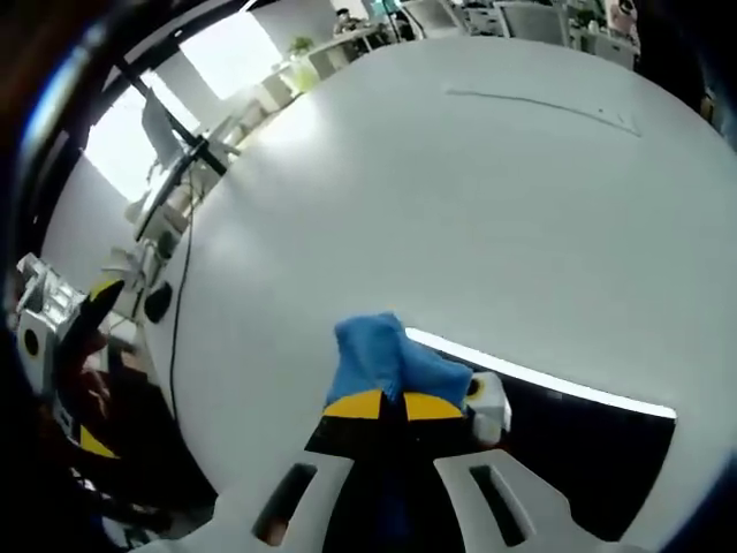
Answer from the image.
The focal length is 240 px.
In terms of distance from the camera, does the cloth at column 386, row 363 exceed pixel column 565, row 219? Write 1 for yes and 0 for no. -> 0
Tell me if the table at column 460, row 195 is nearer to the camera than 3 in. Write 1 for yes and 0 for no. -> 0
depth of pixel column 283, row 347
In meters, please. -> Pixel column 283, row 347 sits about 0.181 m away.
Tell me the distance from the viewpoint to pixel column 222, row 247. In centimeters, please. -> Approximately 28.9 cm.
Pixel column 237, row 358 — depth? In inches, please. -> Looks like 7.6 in.
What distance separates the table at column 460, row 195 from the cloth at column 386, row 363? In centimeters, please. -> That's roughly 14.5 cm.
